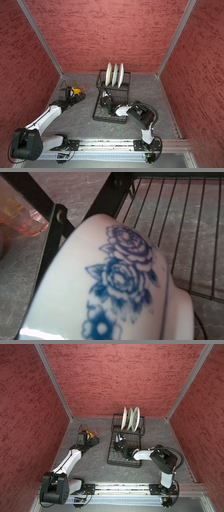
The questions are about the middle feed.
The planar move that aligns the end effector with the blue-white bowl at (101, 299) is 4 millimeters left and 48 millimeters up.
